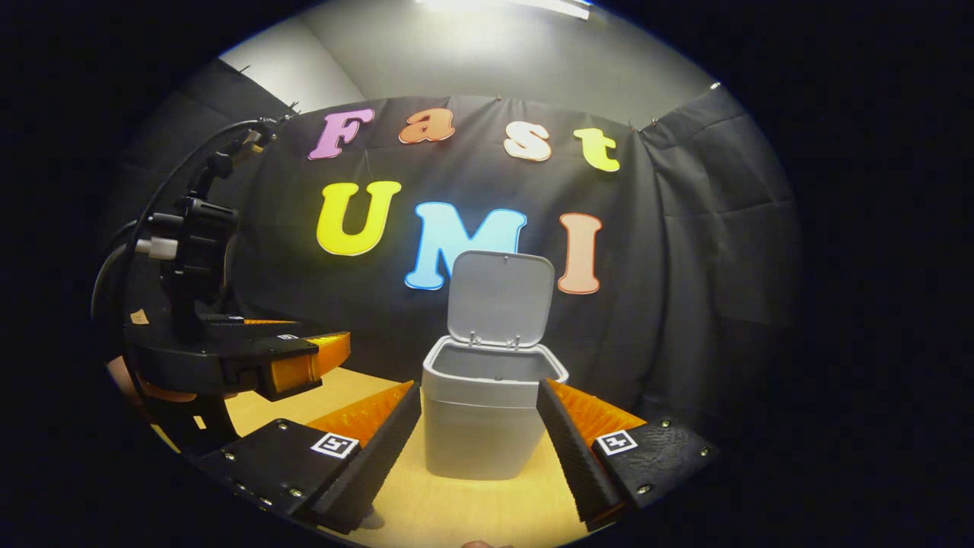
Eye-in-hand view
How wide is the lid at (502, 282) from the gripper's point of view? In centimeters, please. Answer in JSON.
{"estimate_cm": 19.1}
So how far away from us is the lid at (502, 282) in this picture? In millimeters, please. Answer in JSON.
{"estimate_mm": 439}
